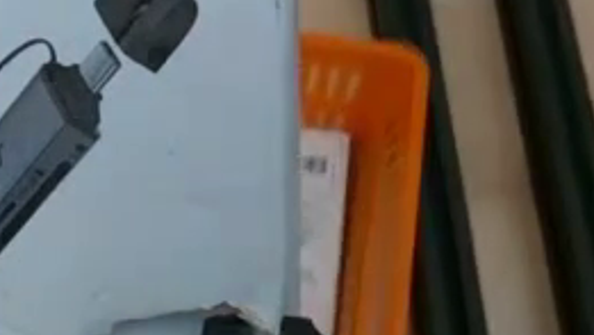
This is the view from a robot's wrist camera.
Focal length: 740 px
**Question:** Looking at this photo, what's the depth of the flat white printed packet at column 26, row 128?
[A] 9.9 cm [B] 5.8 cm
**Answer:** [A] 9.9 cm

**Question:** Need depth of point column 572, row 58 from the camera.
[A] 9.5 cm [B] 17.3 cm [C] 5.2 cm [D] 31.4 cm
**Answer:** [D] 31.4 cm

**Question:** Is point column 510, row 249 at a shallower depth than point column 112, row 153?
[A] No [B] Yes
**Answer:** [A] No

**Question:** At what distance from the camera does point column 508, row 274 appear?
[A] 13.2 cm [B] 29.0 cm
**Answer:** [B] 29.0 cm

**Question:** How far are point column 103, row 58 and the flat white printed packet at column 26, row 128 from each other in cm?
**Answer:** 1.5 cm

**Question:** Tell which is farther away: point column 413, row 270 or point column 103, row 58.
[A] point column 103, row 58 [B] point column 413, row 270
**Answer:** [B] point column 413, row 270

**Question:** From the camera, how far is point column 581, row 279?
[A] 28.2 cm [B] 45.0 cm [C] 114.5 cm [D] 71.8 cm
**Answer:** [A] 28.2 cm

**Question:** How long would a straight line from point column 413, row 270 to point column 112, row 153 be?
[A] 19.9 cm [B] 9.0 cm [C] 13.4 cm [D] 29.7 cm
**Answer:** [A] 19.9 cm

